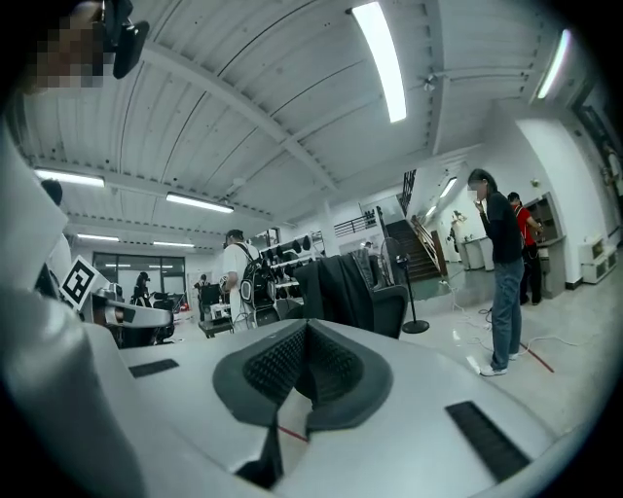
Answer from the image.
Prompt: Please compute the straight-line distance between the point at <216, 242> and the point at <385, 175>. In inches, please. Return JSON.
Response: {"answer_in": 210.1}

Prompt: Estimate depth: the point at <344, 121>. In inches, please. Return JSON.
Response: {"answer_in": 62.6}

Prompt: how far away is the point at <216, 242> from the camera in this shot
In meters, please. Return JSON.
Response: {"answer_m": 4.599}

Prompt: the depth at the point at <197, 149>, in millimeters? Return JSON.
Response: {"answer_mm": 1486}

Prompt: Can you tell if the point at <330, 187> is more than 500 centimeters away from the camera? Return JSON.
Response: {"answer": false}

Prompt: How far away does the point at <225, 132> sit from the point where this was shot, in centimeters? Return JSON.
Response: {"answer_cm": 141.6}

